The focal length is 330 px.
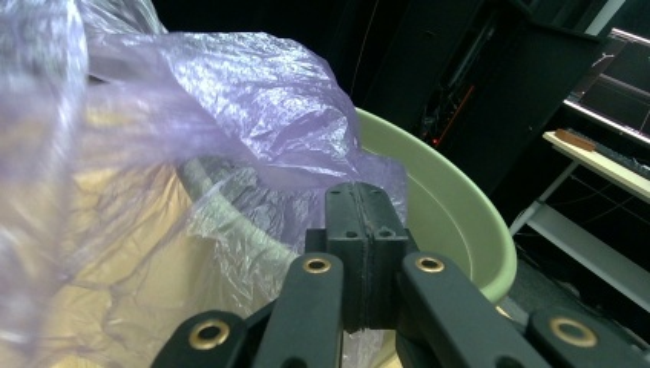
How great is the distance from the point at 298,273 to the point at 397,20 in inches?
63.89

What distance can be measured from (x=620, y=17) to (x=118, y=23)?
215.3 centimetres

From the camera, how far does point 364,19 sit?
1462 mm

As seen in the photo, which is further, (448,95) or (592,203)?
(448,95)

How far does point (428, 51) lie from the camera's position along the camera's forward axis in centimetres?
149.3

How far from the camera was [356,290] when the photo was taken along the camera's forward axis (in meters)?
0.080

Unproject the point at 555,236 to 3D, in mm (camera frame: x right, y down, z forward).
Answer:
(1185, 271, 1693)

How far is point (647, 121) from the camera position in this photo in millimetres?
1414

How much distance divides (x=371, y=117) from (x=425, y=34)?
1388 millimetres

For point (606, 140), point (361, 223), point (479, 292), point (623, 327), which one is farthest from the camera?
point (623, 327)

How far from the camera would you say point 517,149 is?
155.7 centimetres

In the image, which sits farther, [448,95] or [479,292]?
[448,95]

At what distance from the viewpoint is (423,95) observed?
61.03 inches

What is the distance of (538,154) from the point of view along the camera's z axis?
1.618m

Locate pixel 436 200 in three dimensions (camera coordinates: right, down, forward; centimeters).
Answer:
(9.4, 1.4, 28.0)

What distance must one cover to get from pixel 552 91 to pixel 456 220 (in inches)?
62.30

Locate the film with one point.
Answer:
(230, 92)

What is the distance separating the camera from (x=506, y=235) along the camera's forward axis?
211 millimetres
